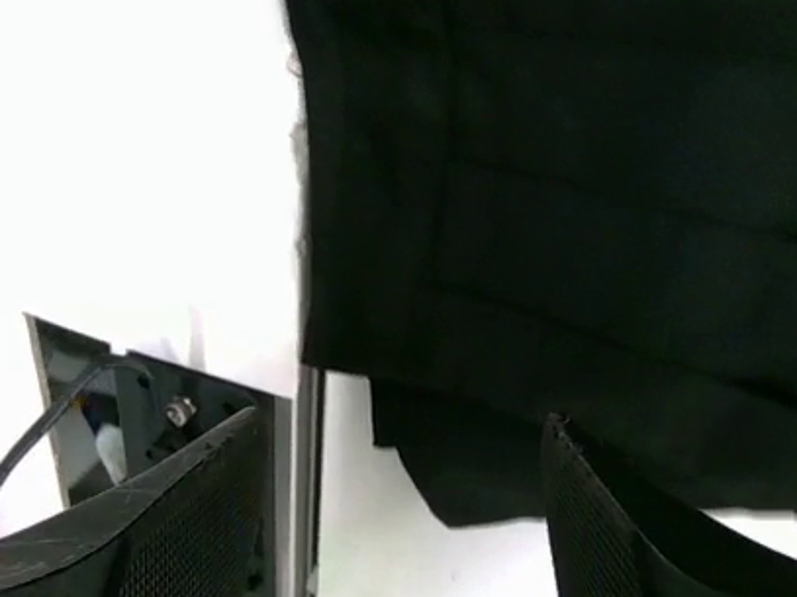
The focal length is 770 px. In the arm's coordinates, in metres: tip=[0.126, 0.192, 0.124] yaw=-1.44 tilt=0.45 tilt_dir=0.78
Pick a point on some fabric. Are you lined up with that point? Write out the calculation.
Fabric: at (678, 137)
Where the gripper would land: (507, 238)
Error right in the picture ≈ 0.045 m
Error up in the picture ≈ 0.034 m
Picture right, in the arm's axes = (cos(yaw), sin(yaw)) = (cos(-1.44), sin(-1.44)) = (0.130, -0.991)
Picture up, in the arm's axes = (-sin(yaw), cos(yaw)) = (0.991, 0.130)
Move = error right * picture right + error up * picture up = 0.045 * (0.130, -0.991) + 0.034 * (0.991, 0.130) = (0.040, -0.040) m
New position = tip + move = (0.126, 0.192) + (0.040, -0.040) = (0.166, 0.152) m
Length of the move = sqrt(0.040^2 + (-0.040)^2) = 0.057 m
Lined up (within 0.02 m)? 0.057 >= 0.02, so no
